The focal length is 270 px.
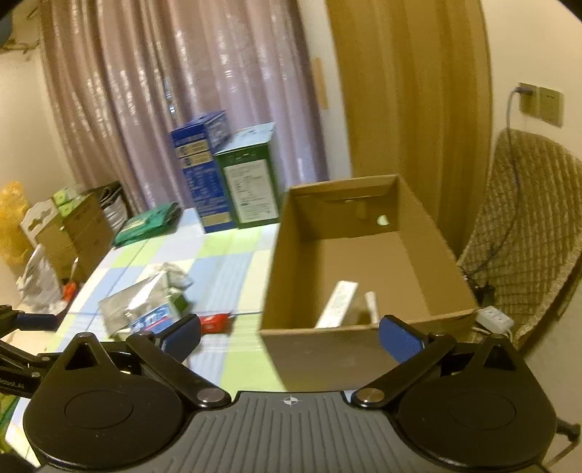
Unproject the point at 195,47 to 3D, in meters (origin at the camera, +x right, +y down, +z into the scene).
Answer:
(-0.517, -1.153, 1.159)

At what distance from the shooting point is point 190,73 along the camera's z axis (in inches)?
49.04

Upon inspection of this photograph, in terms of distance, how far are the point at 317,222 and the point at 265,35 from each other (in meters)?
1.25

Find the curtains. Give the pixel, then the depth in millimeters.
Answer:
(189, 73), 1244 millimeters

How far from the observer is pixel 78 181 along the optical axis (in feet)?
5.23

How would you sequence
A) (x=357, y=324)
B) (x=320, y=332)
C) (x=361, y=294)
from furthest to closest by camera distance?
(x=361, y=294) > (x=357, y=324) > (x=320, y=332)

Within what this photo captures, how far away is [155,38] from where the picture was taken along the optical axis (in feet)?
3.48

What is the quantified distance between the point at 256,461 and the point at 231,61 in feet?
5.39

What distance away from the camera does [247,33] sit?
1.12 m

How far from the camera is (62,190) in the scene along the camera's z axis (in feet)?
3.85

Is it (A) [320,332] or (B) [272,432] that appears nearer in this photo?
(B) [272,432]

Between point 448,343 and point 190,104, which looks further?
point 190,104

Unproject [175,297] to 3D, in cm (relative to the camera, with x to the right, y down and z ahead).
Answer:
(-20.0, 8.0, 45.5)

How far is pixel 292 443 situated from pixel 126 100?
187.4 cm

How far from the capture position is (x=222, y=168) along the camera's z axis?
0.60m

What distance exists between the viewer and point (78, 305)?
557 mm

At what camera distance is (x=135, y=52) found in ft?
3.57

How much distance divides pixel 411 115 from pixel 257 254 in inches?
22.89
